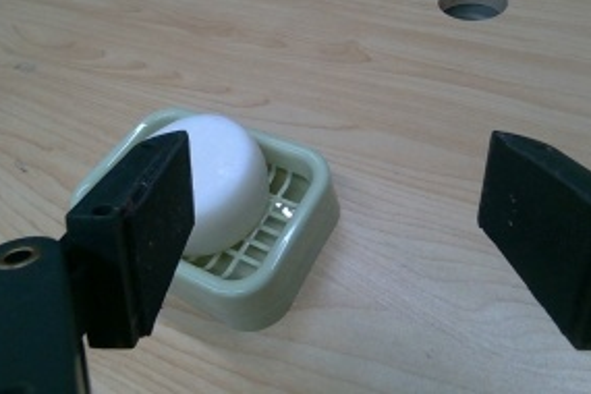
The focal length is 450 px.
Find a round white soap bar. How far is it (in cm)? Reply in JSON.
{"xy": [229, 166], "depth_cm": 20.0}
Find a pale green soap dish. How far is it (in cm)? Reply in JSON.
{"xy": [241, 283], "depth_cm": 18.3}
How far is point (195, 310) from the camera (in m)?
0.213
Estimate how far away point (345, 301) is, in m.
0.205
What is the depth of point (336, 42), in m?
0.334
